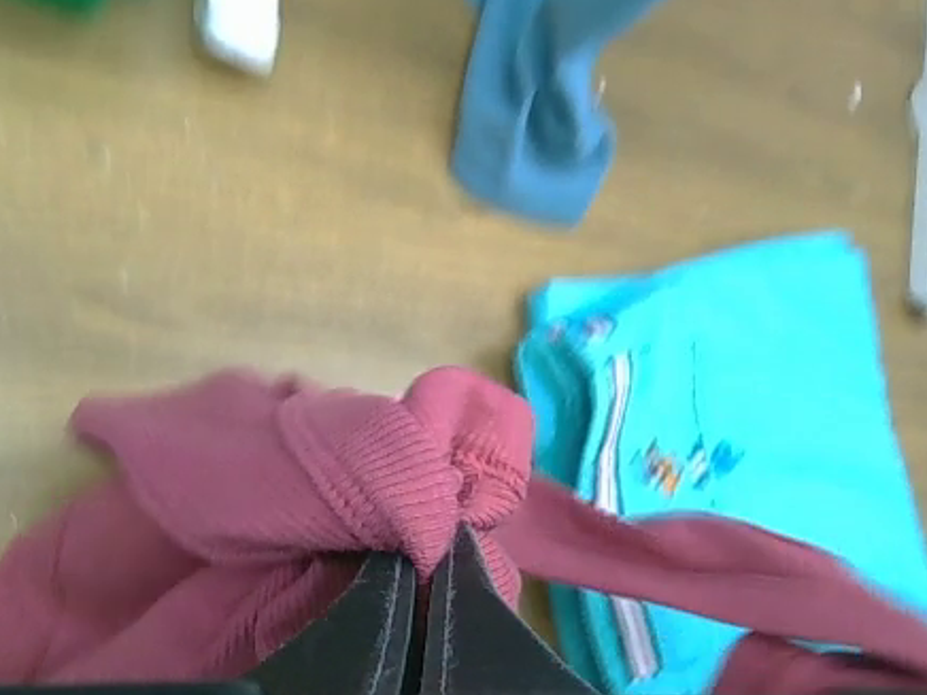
<question>how far is the turquoise garment at pixel (740,411) away from the gripper tips
Measure in inches. Roughly is fine. Number only.</question>
<answer>14</answer>
